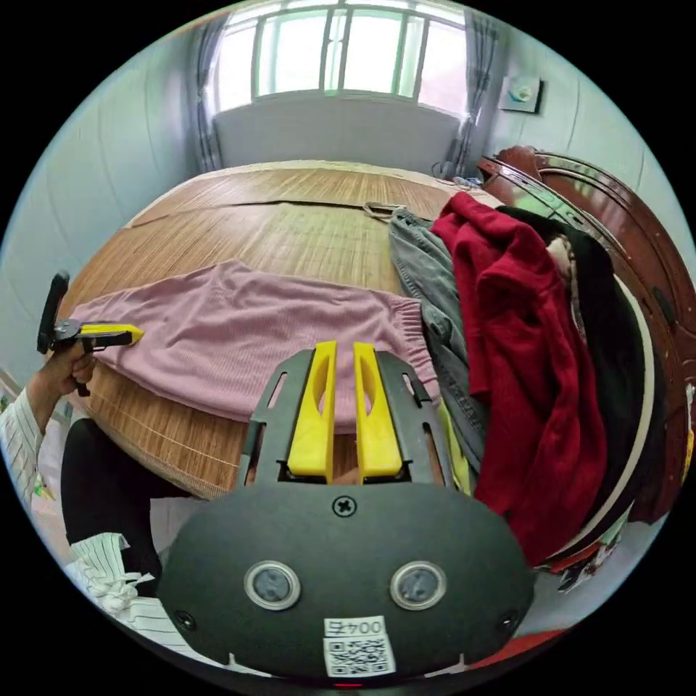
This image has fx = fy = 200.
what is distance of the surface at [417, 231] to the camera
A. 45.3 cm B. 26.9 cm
A

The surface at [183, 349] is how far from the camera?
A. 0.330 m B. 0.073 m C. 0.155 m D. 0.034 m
A

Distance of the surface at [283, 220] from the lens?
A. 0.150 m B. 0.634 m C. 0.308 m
B

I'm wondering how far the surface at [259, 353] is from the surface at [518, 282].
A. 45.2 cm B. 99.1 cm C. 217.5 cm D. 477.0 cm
A

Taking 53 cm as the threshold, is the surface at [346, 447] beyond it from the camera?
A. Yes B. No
B

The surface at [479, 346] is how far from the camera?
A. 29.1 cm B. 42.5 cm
A

